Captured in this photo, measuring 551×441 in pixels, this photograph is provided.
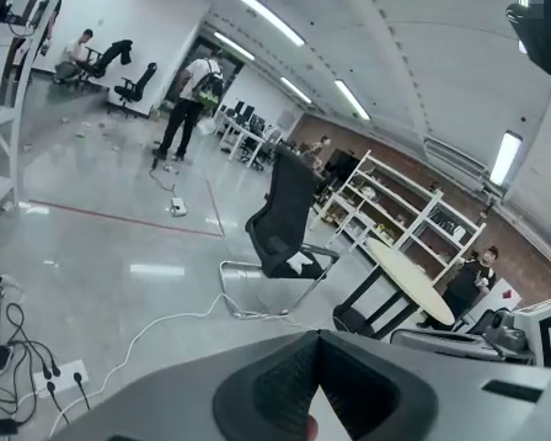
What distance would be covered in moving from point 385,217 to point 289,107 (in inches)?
172.25

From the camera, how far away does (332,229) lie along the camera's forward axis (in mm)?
4136

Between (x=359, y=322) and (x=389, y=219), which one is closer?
(x=359, y=322)

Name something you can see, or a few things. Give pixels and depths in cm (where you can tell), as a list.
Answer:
- round table [417, 280]
- black office chair [285, 219]: 102.6 cm

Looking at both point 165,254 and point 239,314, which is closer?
point 239,314

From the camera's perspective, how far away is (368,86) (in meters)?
3.102

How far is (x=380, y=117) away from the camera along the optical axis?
3758 millimetres

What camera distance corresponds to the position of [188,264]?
1.276 meters

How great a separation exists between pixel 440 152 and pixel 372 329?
3.621 metres

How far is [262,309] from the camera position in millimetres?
1237

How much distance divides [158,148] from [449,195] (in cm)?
551.3

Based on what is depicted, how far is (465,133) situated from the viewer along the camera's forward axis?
192.8 centimetres

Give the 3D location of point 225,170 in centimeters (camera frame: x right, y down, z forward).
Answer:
(-96.3, -95.5, 357.7)

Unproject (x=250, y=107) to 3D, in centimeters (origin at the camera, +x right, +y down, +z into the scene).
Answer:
(-67.1, -268.6, 421.4)

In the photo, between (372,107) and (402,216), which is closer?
(402,216)

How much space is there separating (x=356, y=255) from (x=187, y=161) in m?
3.503

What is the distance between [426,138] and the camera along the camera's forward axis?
2.867 meters

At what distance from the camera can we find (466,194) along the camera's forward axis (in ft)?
8.584
